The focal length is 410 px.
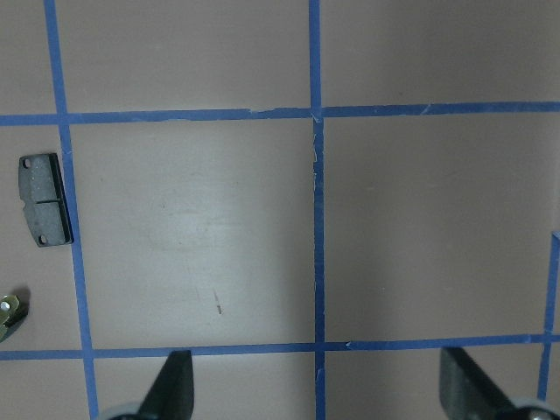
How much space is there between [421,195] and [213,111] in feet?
0.719

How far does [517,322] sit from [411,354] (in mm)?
116

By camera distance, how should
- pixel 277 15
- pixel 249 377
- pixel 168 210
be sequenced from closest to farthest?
pixel 277 15 < pixel 168 210 < pixel 249 377

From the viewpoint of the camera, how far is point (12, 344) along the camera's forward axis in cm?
42.1

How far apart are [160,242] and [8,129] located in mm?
178

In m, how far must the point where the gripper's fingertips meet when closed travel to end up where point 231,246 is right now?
0.257

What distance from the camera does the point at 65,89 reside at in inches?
14.98

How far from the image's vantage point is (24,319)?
41.5cm

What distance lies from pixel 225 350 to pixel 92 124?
26.2cm

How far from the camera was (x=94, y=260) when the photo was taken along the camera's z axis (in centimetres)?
40.8

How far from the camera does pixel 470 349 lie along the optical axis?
1.412 feet

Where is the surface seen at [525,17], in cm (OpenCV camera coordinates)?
(22.7, -18.1, 37.6)

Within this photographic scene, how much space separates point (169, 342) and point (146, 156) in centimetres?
19.4

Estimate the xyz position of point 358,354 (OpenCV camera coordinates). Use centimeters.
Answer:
(8.0, 15.2, 43.0)

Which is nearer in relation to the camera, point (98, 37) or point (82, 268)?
point (98, 37)

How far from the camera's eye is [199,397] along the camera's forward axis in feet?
1.429

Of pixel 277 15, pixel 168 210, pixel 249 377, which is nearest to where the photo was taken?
pixel 277 15

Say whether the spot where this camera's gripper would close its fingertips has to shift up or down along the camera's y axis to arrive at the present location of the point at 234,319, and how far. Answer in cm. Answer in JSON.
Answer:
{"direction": "down", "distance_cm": 5.5}

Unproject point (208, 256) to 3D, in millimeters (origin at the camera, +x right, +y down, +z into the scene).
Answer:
(-74, 46, 410)

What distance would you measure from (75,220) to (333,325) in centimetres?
28.1

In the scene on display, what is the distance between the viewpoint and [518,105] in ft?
1.277

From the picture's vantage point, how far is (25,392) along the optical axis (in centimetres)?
43.1

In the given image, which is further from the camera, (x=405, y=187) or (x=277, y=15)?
(x=405, y=187)

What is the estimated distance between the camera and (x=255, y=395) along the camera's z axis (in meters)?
0.436

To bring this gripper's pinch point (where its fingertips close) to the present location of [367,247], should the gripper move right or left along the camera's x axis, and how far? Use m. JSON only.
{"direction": "right", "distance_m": 0.073}

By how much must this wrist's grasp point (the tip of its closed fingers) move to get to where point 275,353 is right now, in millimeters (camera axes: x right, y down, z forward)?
(-20, 92, 268)
